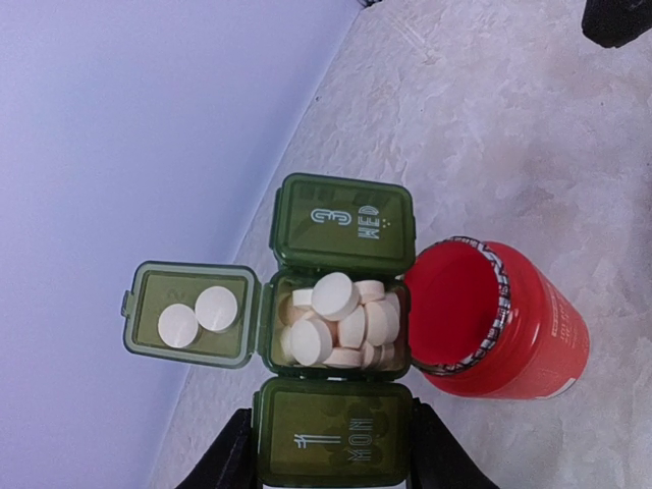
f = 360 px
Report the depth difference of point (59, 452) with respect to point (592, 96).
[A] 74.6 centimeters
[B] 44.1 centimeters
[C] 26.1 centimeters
C
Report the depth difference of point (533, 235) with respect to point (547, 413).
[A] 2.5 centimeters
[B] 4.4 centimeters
B
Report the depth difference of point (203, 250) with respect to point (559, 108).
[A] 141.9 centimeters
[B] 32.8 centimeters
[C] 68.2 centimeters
B
